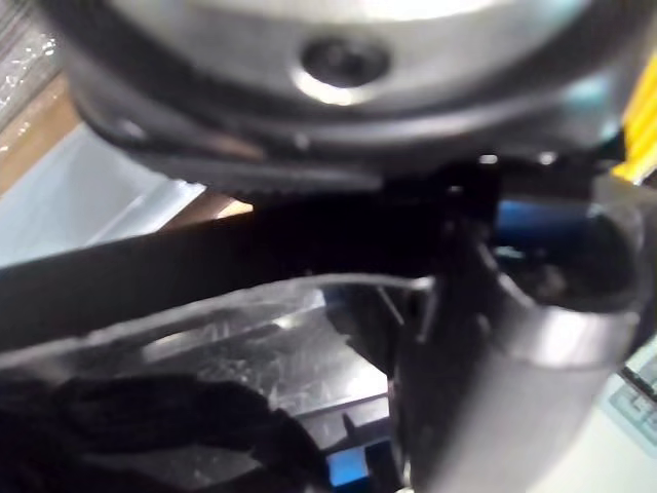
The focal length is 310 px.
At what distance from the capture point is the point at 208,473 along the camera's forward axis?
0.10 meters

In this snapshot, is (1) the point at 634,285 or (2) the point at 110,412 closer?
(1) the point at 634,285

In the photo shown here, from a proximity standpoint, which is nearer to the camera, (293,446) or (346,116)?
(346,116)

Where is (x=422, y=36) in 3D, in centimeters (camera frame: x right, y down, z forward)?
(1.0, -3.0, 3.9)

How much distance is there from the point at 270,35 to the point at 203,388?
0.09m

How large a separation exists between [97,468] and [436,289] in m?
0.12

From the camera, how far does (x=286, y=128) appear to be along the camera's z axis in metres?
0.05

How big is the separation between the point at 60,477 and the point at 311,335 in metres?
0.08

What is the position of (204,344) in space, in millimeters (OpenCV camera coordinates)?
(-41, 23, 90)

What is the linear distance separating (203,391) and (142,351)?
0.072 ft

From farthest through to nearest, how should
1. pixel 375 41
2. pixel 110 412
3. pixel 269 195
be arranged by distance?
1. pixel 110 412
2. pixel 269 195
3. pixel 375 41

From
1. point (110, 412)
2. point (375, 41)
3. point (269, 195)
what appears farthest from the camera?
point (110, 412)

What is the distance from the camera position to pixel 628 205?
5.1 cm

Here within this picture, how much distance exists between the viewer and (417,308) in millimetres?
62

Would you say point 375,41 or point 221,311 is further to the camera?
point 221,311

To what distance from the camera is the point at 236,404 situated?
0.327 feet

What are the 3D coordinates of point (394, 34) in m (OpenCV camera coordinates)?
(0.007, -0.030, 0.040)

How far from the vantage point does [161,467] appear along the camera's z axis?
99mm

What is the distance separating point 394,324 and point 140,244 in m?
0.06

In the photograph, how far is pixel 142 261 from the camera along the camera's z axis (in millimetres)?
62

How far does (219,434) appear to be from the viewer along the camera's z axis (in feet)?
0.34

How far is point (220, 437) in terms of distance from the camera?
10.2 centimetres
